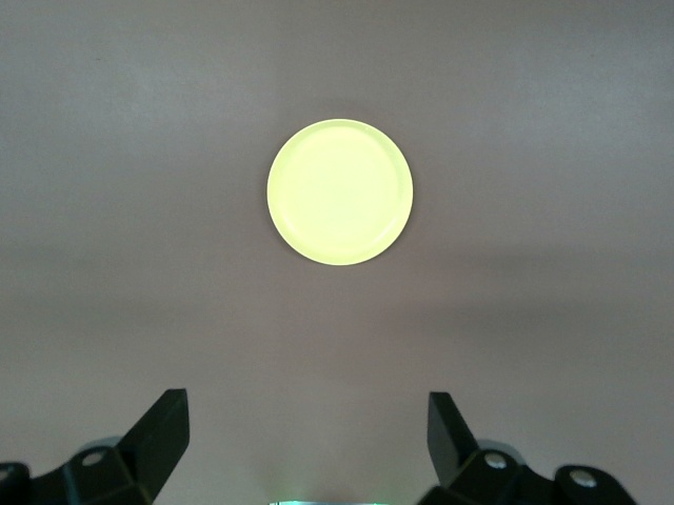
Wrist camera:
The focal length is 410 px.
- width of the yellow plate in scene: 18.5 centimeters
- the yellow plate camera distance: 52.7 centimeters
